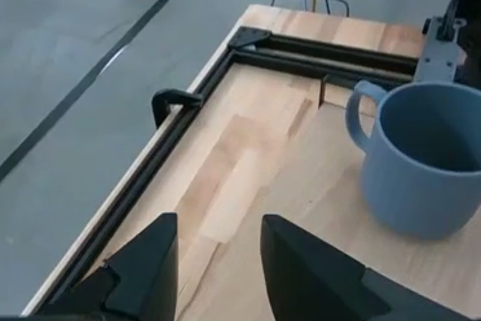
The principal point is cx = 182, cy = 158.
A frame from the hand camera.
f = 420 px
Q1. Along the camera axes (x right, y up, z backward), how far is the handle from the camera in each direction? Give signed values in millimeters.
A1. 146, 53, -325

Q2. camera frame is x right, y up, z backward. where is the grey-blue mug, in millimeters?
A2. 198, 8, -317

